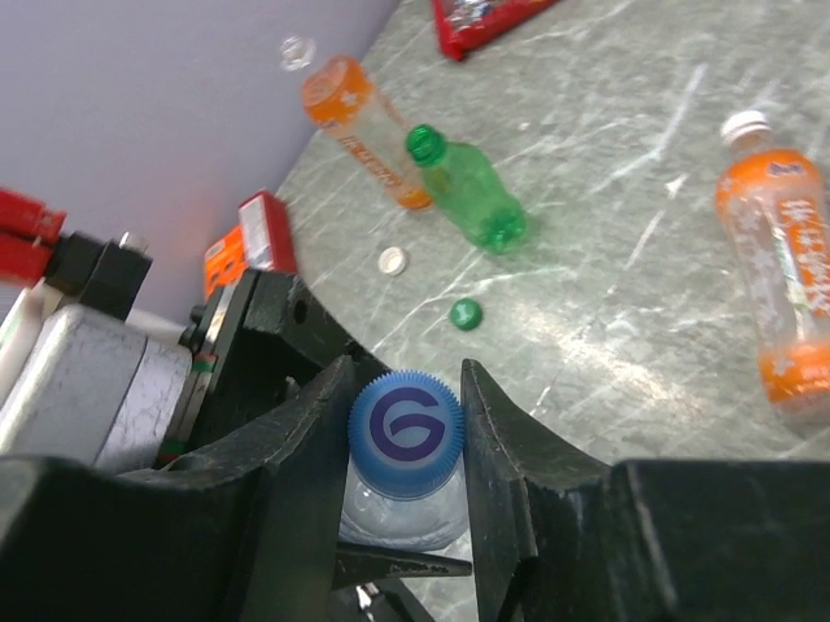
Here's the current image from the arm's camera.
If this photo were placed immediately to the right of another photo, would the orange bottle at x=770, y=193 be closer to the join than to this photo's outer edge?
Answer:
no
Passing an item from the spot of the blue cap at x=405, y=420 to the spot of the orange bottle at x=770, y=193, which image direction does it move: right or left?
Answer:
right
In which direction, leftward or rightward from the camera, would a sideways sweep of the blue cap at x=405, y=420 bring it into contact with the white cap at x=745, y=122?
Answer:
rightward
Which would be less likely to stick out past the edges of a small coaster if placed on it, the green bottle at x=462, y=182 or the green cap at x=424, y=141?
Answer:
the green cap
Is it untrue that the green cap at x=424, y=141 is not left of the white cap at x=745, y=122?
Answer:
yes
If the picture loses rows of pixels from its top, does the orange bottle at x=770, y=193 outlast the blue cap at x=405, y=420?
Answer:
no
